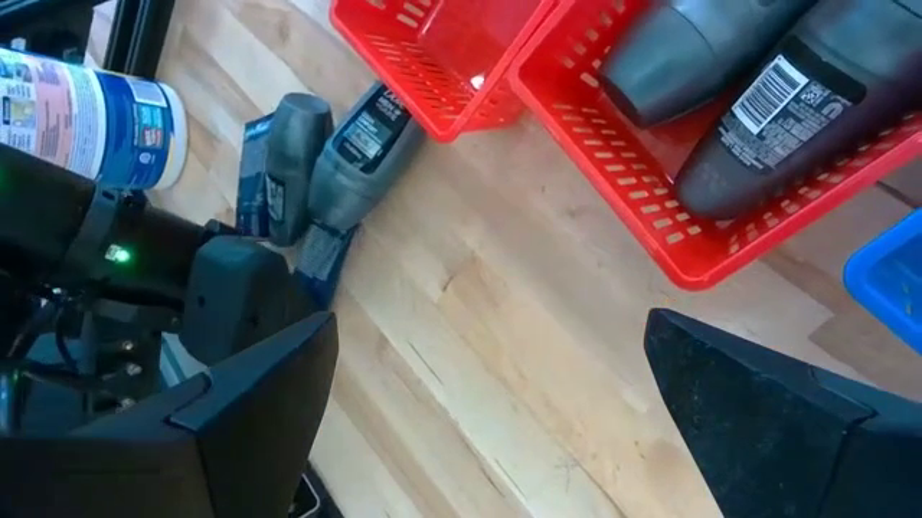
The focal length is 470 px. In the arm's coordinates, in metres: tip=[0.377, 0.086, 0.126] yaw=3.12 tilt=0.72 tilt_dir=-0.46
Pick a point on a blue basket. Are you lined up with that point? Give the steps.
Blue basket: pixel (885, 265)
Going straight down, the gripper lands at: (664, 283)
Offset right in the picture ≈ 0.072 m
Offset up in the picture ≈ 0.016 m
Picture right, in the arm's axes = (cos(yaw), sin(yaw)) = (cos(3.12), sin(3.12)) = (-1.000, 0.022)
Picture up, in the arm's axes = (-sin(yaw), cos(yaw)) = (-0.022, -1.000)
Move = offset right × picture right + offset up × picture up = 0.072 × (-1.000, 0.022) + 0.016 × (-0.022, -1.000) = (-0.072, -0.014) m
Target = tip + move = (0.377, 0.086) + (-0.072, -0.014) = (0.305, 0.072) m
Distance to move = √((-0.072)² + (-0.014)²) = 0.073 m
Lined up (within 0.02 m)? 0.073 ≥ 0.02, so no
